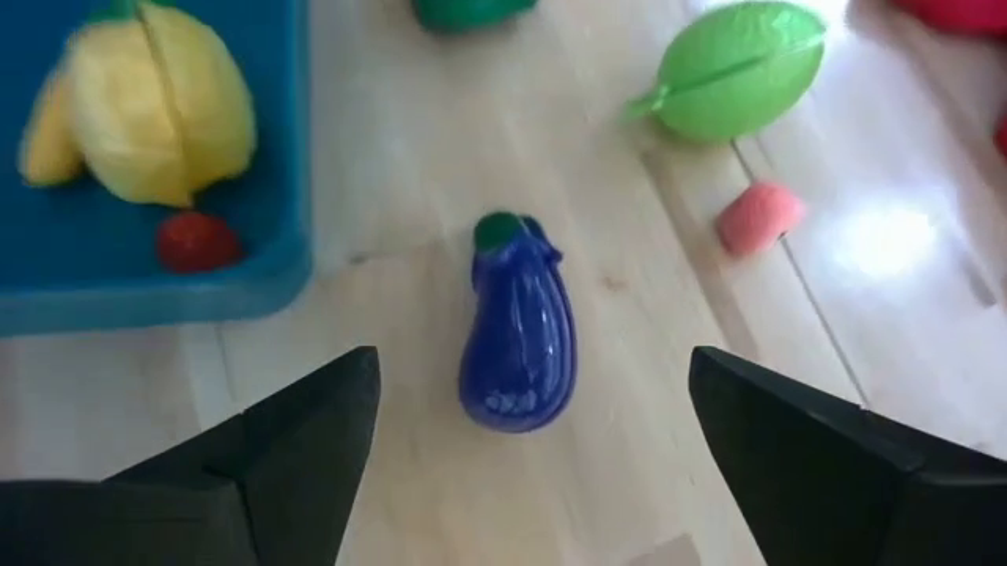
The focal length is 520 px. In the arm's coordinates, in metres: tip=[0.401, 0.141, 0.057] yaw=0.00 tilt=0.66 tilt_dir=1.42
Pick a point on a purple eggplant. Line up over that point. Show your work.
Purple eggplant: pixel (516, 346)
Going straight down, the gripper lands at: (521, 387)
Gap right in the picture ~ -0.001 m
Gap up in the picture ~ 0.011 m
Picture right, in the arm's axes = (cos(yaw), sin(yaw)) = (cos(0.00), sin(0.00)) = (1.000, 0.000)
Picture up, in the arm's axes = (-sin(yaw), cos(yaw)) = (0.000, 1.000)
Move = gap right * picture right + gap up * picture up = -0.001 * (1.000, 0.000) + 0.011 * (0.000, 1.000) = (-0.001, 0.011) m
Goal = tip + move = (0.401, 0.141) + (-0.001, 0.011) = (0.400, 0.152) m
Length of the move = sqrt((-0.001)**2 + 0.011**2) = 0.011 m
Already lined up (within 0.02 m)? 0.011 < 0.02, so yes
